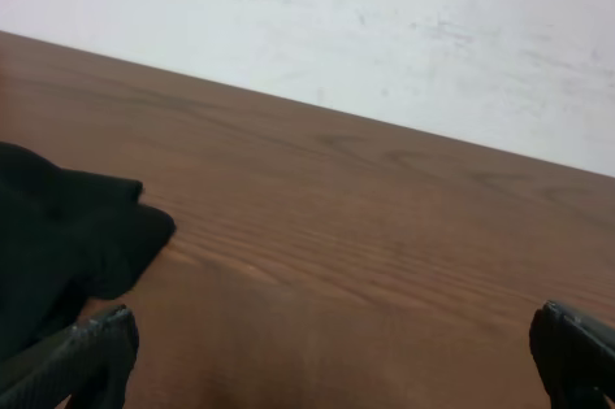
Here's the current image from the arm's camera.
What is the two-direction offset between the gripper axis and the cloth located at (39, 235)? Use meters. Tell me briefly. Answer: Go 0.18 meters left and 0.07 meters down.
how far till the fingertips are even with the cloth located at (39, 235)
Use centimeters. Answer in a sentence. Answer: The gripper's remaining advance to be level with the cloth located at (39, 235) is 14 centimeters.
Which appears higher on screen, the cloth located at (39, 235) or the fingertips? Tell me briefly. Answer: In the picture, the cloth located at (39, 235) appears higher than the fingertips.
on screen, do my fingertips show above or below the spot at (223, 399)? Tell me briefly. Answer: The fingertips appear above the spot at (223, 399) in the picture.
